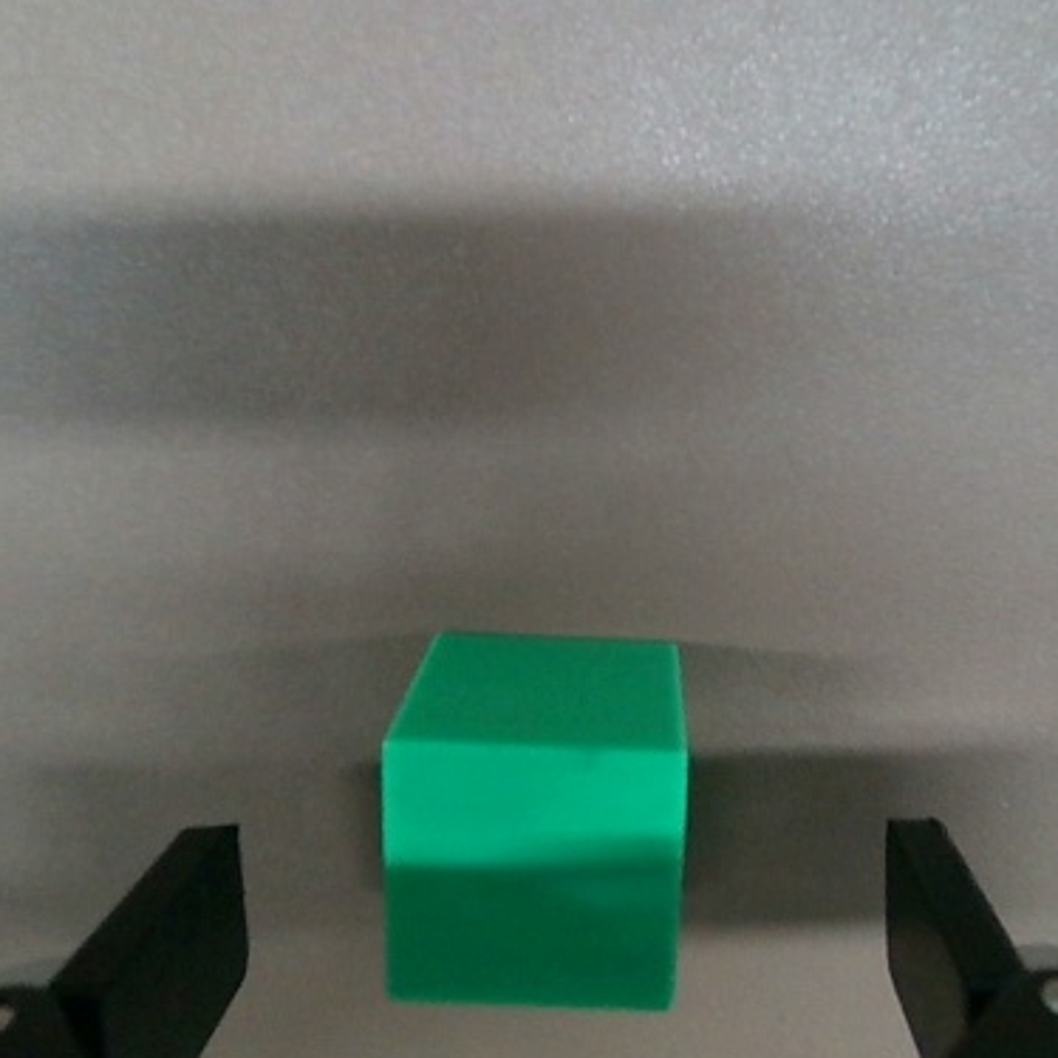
Can I get the width of the green cube?

1.4 inches.

